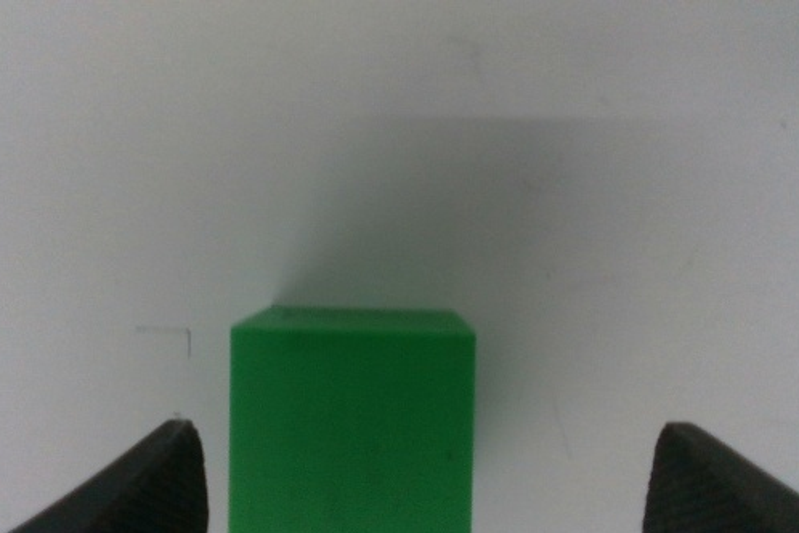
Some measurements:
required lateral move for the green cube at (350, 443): left
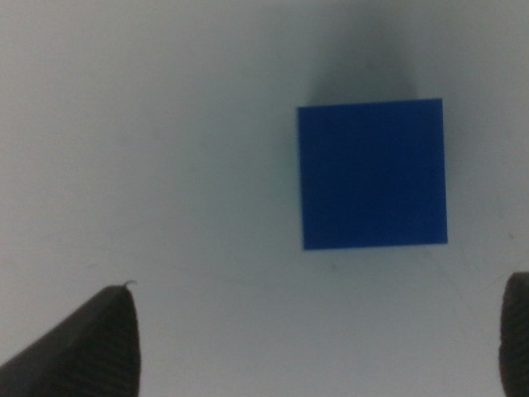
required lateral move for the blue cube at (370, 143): right
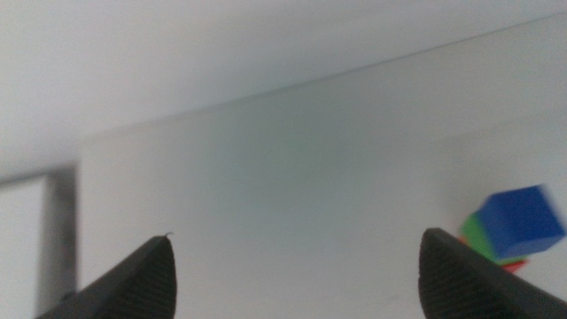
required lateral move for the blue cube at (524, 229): right
